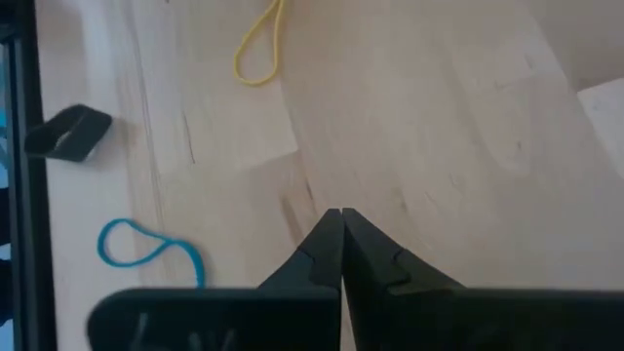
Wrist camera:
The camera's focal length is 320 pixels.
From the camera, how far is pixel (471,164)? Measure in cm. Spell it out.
sixteen centimetres
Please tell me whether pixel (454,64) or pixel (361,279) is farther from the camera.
pixel (454,64)
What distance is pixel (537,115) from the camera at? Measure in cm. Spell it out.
fifteen centimetres
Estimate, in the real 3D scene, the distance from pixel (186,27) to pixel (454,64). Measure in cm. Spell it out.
eighteen centimetres
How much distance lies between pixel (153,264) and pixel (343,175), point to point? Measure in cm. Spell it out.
thirteen centimetres
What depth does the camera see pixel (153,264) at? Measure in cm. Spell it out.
nineteen centimetres
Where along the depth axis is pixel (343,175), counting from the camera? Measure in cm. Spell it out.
seventeen centimetres
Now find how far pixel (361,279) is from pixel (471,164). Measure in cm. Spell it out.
eleven centimetres
